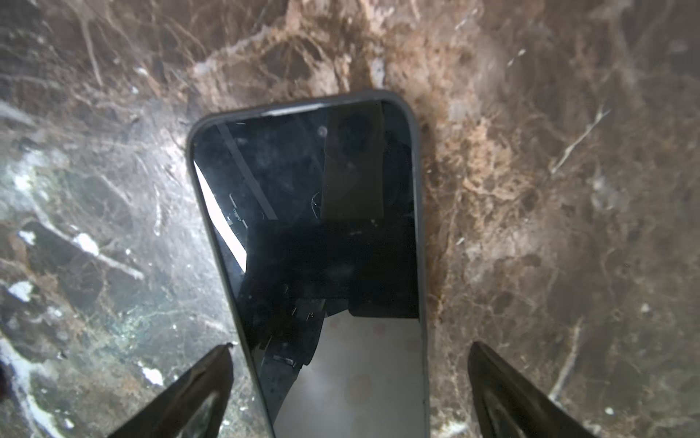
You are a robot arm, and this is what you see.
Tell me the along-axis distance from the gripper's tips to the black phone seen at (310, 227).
0.9 in
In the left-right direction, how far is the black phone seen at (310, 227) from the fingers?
left 0.6 in
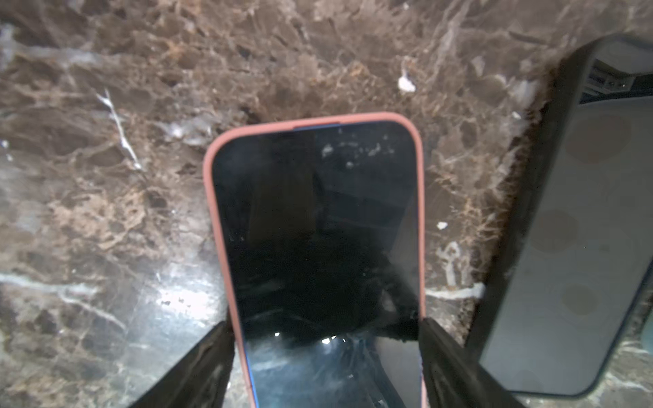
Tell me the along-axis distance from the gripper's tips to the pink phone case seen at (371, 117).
0.8 in
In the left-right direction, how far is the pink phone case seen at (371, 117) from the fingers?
right 0.6 in
